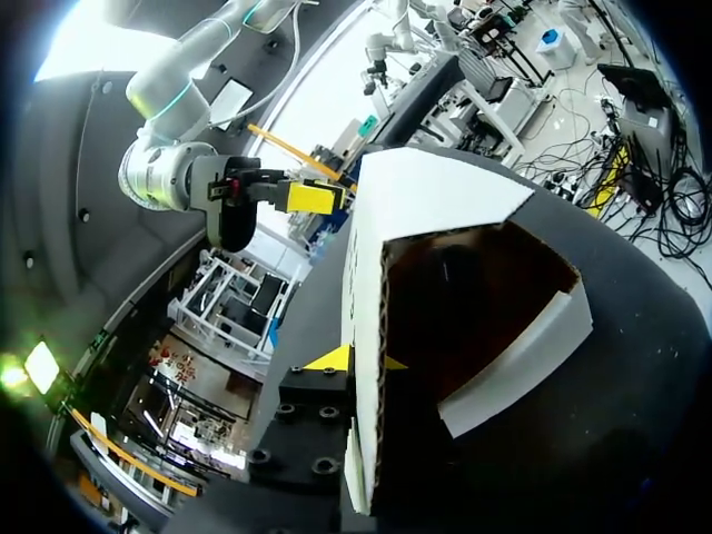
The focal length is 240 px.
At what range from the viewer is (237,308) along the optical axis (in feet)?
9.800

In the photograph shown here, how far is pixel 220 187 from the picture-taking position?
0.182 m

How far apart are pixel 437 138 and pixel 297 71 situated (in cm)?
406.3

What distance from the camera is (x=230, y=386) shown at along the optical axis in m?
3.568

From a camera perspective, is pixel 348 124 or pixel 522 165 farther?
pixel 348 124

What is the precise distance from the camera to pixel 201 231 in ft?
13.872

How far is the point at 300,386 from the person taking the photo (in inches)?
2.79

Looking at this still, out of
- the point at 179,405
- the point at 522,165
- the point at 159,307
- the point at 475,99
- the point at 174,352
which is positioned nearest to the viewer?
the point at 475,99

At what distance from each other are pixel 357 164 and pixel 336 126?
91.8cm

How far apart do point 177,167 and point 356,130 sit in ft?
14.956

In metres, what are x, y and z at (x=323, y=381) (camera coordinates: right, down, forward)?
(-0.012, 0.043, 0.076)

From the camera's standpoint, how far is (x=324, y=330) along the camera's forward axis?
0.344 meters

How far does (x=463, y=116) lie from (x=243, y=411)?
559.2cm

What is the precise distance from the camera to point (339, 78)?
355.1 cm

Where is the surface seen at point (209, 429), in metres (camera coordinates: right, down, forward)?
(-3.188, 3.638, 3.304)

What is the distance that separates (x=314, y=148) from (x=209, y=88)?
2.415m

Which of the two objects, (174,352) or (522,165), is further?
(174,352)

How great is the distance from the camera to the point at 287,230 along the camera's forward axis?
489.4 centimetres

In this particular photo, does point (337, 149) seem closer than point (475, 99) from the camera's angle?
No

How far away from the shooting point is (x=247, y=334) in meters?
2.799

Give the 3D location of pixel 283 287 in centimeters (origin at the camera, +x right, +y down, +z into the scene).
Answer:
(-61.0, 21.5, 184.6)

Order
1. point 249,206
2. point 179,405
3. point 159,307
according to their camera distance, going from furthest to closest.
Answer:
point 179,405
point 159,307
point 249,206

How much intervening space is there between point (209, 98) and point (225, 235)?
413.4cm
